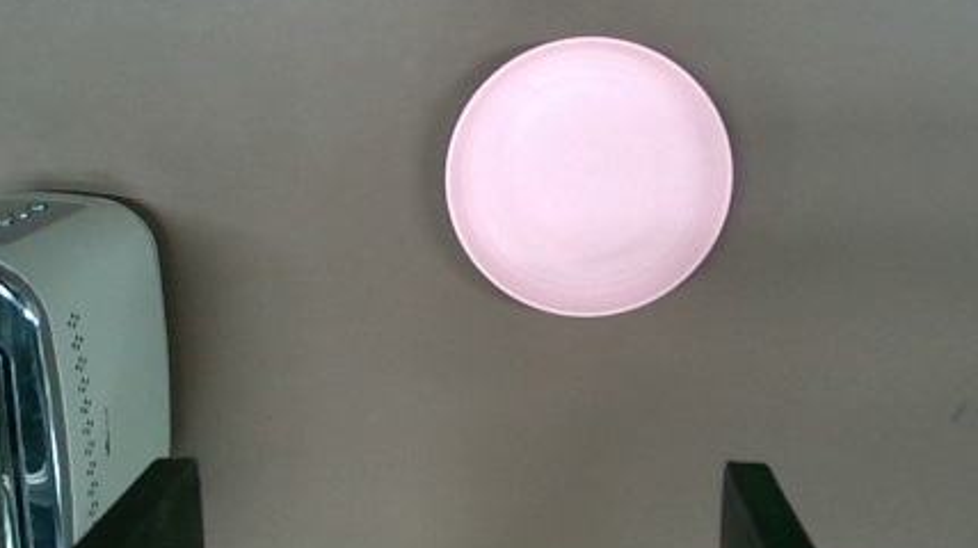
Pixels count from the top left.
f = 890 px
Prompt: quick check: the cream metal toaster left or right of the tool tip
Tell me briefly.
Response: Looks like left.

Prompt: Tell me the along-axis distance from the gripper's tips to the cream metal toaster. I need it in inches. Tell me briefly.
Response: Around 12.1 inches to go.

